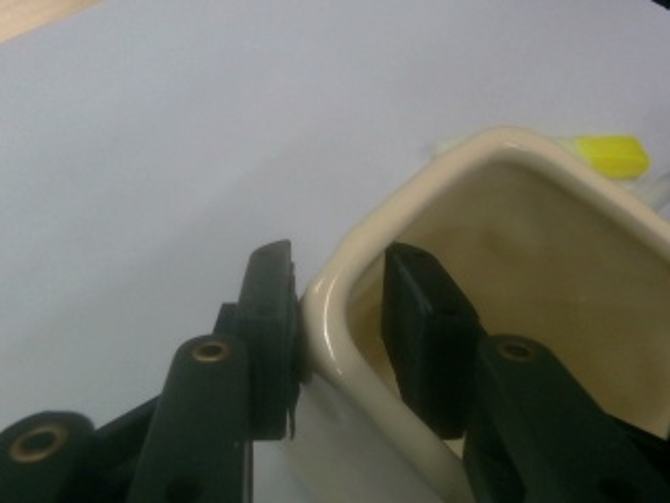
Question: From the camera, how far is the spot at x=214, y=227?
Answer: 20.3 centimetres

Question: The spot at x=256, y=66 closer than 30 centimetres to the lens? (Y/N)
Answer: Y

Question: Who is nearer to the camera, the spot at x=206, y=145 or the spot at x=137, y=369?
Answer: the spot at x=137, y=369

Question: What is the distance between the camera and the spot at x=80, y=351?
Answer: 16.6 centimetres

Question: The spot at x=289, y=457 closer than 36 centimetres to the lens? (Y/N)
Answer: Y

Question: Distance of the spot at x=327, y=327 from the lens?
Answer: 6.5 centimetres

